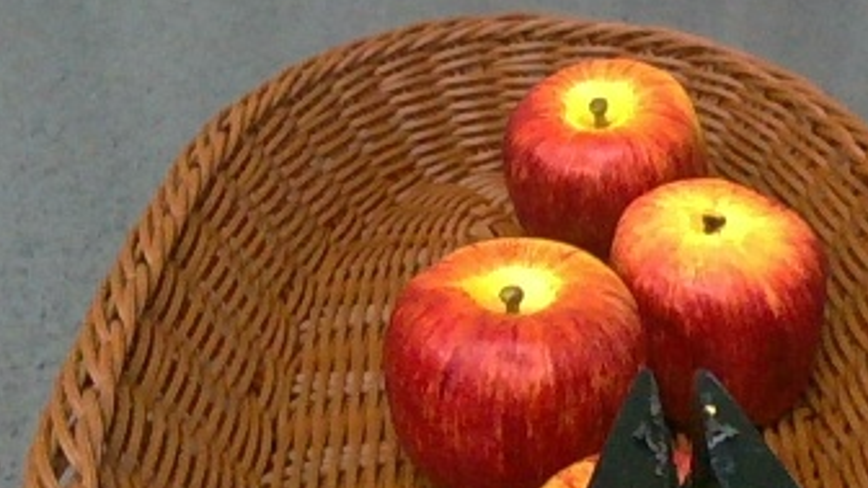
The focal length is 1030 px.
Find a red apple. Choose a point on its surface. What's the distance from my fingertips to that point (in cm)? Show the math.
Where the fingertips would meet: pixel (649, 387), depth ~ 10.2 cm
Red apple: pixel (724, 269), depth ~ 28.7 cm
Ahead = object depth - fingertip depth = 28.7 - 10.2 = 18.5 cm
Right of the fingertips ~ 3.7 cm
Down from the fingertips ~ 0.6 cm
Distance = sqrt(ahead**2 + right**2 + down**2) = sqrt(18.5**2 + 3.7**2 + 0.6**2) = 18.9 cm
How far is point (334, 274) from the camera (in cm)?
37.4
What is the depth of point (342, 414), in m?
0.314
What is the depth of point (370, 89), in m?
0.413
